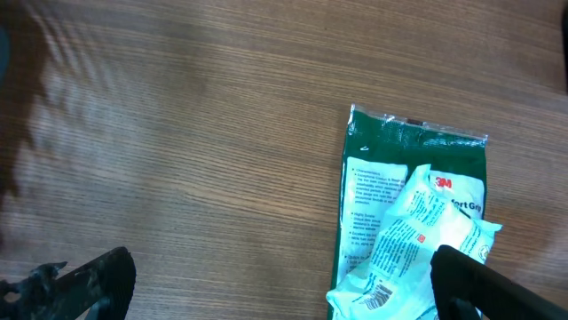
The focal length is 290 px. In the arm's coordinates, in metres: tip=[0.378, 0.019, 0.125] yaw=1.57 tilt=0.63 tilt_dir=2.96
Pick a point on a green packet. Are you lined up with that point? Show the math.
Green packet: at (393, 143)
Spot straight below the gripper: (261, 231)
Gap right in the image ≈ 0.111 m
Gap up in the image ≈ 0.074 m
Image right, in the arm's axes = (cos(yaw), sin(yaw)) = (cos(1.57), sin(1.57)) = (0.001, 1.000)
Image up, in the arm's axes = (-sin(yaw), cos(yaw)) = (-1.000, 0.001)
Move = gap right × image right + gap up × image up = 0.111 × (0.001, 1.000) + 0.074 × (-1.000, 0.001) = (-0.074, 0.111) m
New position = tip + move = (0.378, 0.019) + (-0.074, 0.111) = (0.304, 0.130) m
Length of the move = √((-0.074)² + 0.111²) = 0.133 m
Lined up (within 0.02 m)? 0.133 ≥ 0.02, so no
